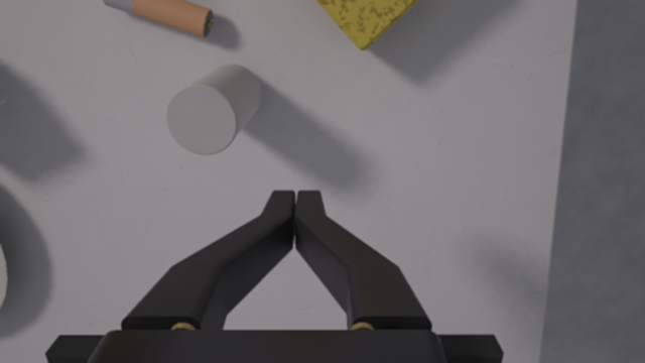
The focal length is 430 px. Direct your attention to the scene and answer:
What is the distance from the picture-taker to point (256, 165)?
250mm

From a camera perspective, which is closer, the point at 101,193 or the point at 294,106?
the point at 294,106

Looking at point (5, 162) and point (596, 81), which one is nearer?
point (5, 162)

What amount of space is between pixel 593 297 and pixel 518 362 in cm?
86.5

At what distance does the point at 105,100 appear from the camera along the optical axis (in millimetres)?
238

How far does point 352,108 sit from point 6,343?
0.30 m

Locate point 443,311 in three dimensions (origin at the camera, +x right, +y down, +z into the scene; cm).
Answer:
(8.1, 8.7, 28.6)

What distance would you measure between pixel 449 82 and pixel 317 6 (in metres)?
0.08

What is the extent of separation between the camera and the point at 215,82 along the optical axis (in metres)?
0.18

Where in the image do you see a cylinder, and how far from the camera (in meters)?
[213, 109], 0.177 meters

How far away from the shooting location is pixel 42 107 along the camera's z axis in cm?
24.1

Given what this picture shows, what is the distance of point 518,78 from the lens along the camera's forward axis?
8.82 inches

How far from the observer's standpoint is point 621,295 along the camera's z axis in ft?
3.25

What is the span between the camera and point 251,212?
262 mm

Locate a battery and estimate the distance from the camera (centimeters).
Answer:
(169, 13), 20.5 centimeters

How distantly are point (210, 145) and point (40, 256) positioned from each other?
7.14 inches

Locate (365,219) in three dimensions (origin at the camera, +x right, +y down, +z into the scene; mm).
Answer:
(26, 23, 261)

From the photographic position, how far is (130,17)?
22.0 centimetres

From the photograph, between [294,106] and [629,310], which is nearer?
[294,106]
